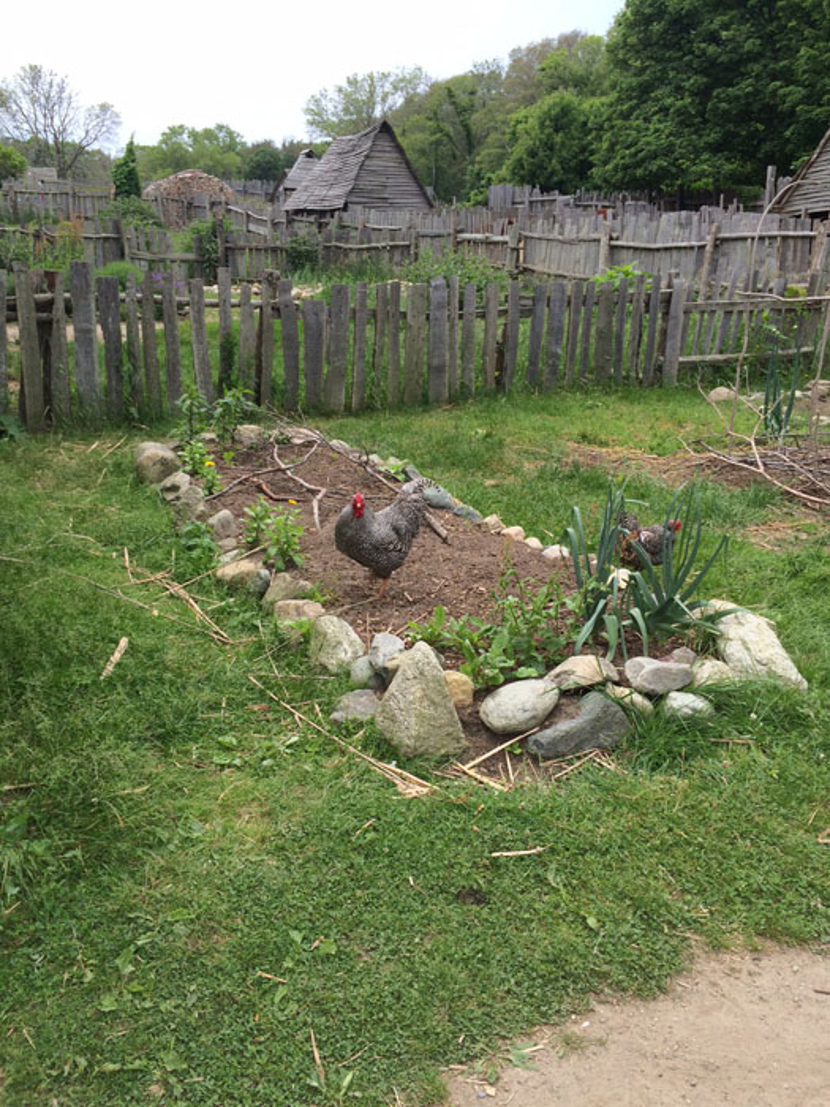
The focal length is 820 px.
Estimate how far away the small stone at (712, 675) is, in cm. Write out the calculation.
Edges: (693, 680), (737, 680)
Physical size ≈ 19.5 cm
Size in pixels = 737 - 693 = 44 px
Distance from the camera = focal length × physical size / size in pixels = 820 × 19.5 / 44 = 363.4 cm
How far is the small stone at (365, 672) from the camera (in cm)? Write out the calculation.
Edges: (349, 678), (384, 678)
Physical size ≈ 15.6 cm
Size in pixels = 384 - 349 = 35 px
Distance from the camera = focal length × physical size / size in pixels = 820 × 15.6 / 35 = 365.5 cm
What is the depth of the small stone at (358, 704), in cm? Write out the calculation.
Edges: (335, 706), (379, 706)
Physical size ≈ 18.5 cm
Size in pixels = 379 - 335 = 44 px
Distance from the camera = focal length × physical size / size in pixels = 820 × 18.5 / 44 = 344.8 cm
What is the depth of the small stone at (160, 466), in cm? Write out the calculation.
Edges: (134, 462), (180, 463)
Physical size ≈ 33.4 cm
Size in pixels = √((180 - 134)² + (463 - 462)²) = 46 px
Distance from the camera = focal length × physical size / size in pixels = 820 × 33.4 / 46 = 595.4 cm
